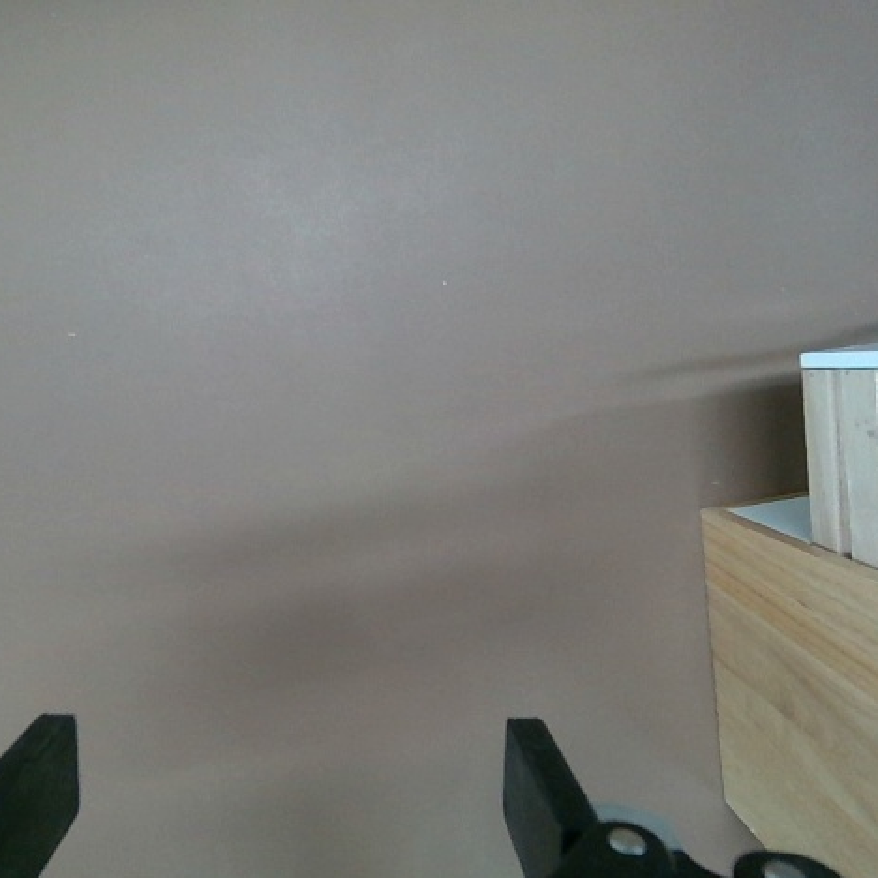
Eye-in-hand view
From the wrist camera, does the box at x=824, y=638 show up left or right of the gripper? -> Looks like right.
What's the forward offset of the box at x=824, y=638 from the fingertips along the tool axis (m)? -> The box at x=824, y=638: 0.279 m.
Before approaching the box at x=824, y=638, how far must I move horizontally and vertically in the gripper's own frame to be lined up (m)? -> You'd move 0.311 m to the right and 0.075 m down.
